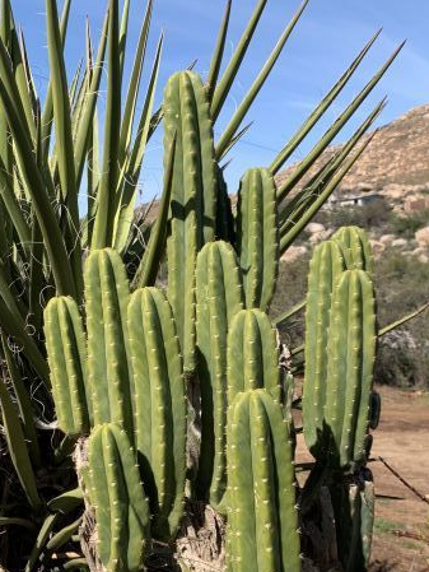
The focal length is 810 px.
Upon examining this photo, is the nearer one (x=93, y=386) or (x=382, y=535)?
(x=93, y=386)

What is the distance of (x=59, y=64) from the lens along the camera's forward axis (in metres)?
2.43

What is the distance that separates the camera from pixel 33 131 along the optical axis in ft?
10.0

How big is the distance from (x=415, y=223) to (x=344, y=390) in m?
32.4

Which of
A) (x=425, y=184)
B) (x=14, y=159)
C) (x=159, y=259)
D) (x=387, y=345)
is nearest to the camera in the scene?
(x=159, y=259)

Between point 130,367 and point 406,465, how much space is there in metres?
6.43

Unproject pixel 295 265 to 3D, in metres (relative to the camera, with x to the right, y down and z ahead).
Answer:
(2.07, -0.50, 20.99)

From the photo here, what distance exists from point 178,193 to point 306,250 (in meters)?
27.9

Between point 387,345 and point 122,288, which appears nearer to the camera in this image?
point 122,288

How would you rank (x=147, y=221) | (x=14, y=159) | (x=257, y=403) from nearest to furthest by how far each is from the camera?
(x=257, y=403) < (x=14, y=159) < (x=147, y=221)

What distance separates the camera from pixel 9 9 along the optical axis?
3148 mm

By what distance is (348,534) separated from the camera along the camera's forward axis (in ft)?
6.95

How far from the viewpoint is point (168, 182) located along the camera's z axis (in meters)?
2.12

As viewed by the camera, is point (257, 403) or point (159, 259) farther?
point (159, 259)

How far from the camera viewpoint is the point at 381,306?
1687 cm

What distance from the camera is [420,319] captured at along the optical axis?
14832 millimetres

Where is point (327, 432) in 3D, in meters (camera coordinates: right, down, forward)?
(0.29, 0.37, 2.05)

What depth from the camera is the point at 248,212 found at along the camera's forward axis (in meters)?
2.25

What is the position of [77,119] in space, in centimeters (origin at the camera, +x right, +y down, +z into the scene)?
(-58, -70, 350)

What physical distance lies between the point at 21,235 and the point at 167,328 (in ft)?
3.65

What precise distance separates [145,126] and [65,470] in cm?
151

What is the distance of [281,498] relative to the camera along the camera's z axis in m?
1.65

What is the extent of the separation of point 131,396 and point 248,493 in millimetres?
408
